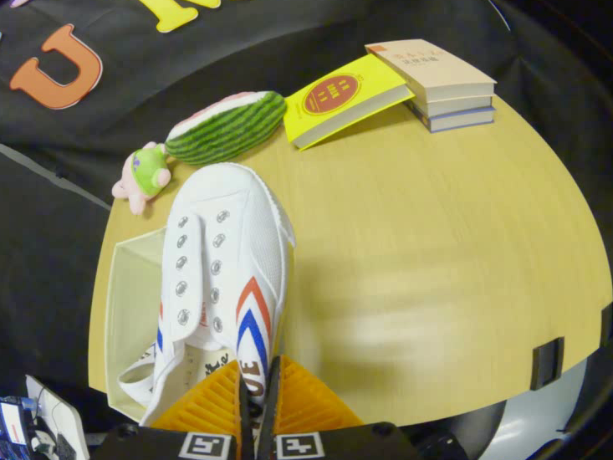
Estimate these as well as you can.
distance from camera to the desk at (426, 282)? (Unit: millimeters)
359 mm
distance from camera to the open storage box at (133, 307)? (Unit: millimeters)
336 mm
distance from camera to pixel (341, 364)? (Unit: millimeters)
336 mm
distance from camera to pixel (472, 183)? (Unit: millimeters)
405 mm
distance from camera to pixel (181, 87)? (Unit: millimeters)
623 mm
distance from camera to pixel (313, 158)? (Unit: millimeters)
531 mm
